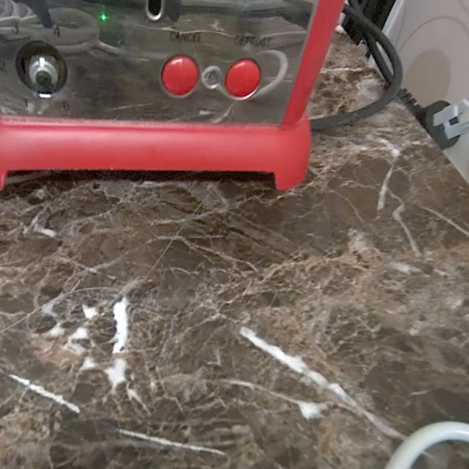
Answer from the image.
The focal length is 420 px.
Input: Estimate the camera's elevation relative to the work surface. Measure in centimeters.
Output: The camera is at 15.6 centimetres.
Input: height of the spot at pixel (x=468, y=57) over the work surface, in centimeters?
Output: It's 1.6 centimetres up.
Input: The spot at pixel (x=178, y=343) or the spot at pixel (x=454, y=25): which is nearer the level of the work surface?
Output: It's the spot at pixel (x=178, y=343).
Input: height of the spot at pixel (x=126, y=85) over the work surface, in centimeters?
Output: Its height is 5.9 centimetres.
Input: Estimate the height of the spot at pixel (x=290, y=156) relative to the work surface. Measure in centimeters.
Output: Its height is 3.3 centimetres.
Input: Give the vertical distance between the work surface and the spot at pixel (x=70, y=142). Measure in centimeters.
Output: Its height is 3.8 centimetres.
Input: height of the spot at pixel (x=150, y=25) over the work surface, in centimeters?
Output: Its height is 8.1 centimetres.
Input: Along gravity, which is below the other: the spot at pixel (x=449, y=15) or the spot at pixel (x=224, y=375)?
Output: It's the spot at pixel (x=224, y=375).
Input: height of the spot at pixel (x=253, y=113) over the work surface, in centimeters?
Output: Its height is 4.9 centimetres.
